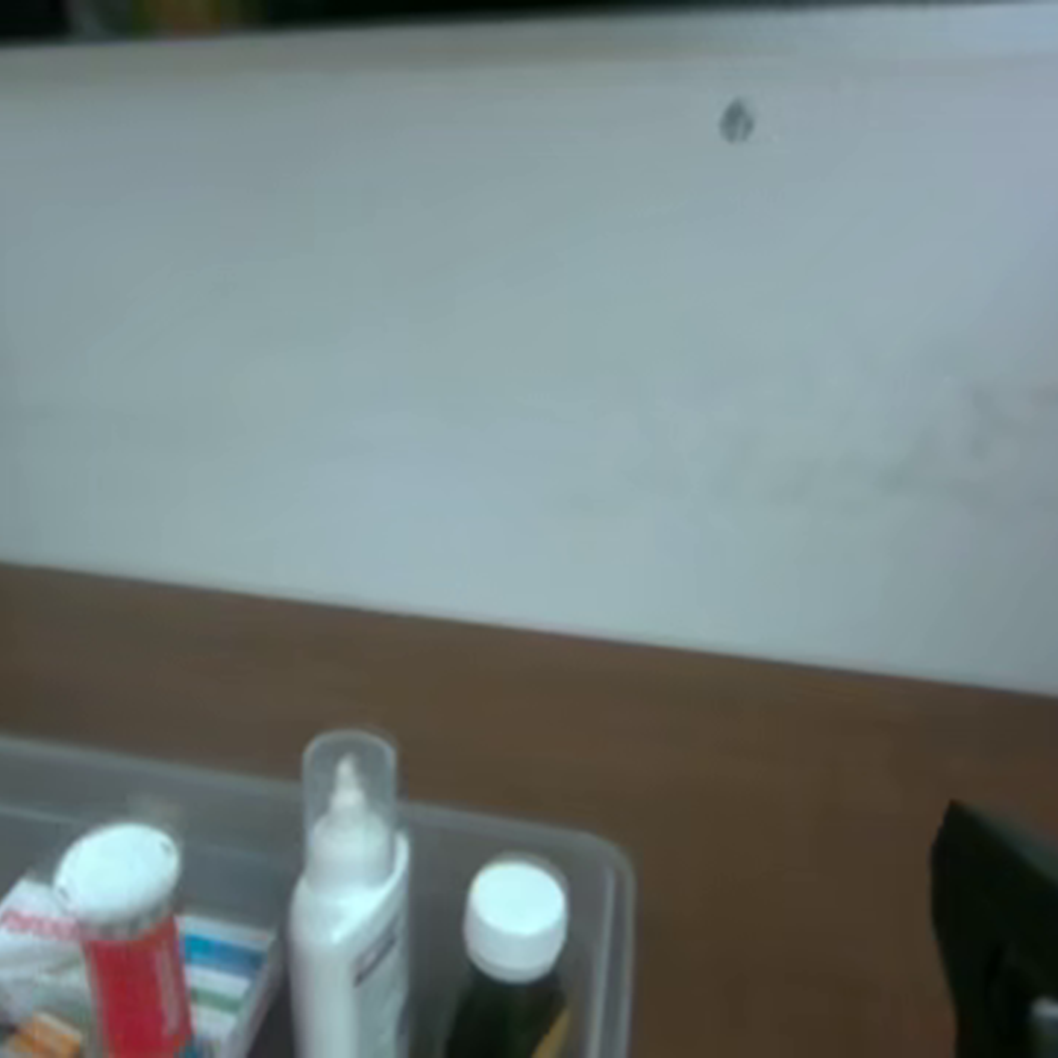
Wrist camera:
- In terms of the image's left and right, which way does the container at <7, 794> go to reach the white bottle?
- Right
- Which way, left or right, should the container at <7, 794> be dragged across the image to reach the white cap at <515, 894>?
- Right
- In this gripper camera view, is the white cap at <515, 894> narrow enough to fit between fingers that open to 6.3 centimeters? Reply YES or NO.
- YES
